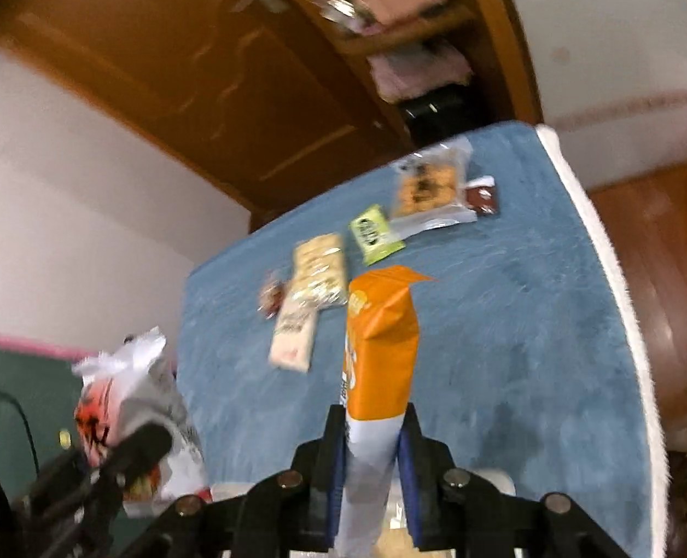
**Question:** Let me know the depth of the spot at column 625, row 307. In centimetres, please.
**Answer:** Its depth is about 22.8 centimetres.

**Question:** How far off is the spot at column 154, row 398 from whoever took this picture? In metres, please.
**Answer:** It's about 0.140 metres away.

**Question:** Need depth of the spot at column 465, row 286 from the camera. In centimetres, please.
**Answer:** The camera is 32.5 centimetres from the spot at column 465, row 286.

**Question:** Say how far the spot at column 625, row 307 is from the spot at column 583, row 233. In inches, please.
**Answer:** They're about 3.4 inches apart.

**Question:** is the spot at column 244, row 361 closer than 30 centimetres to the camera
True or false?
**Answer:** False

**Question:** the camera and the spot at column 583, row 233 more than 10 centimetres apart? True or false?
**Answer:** True

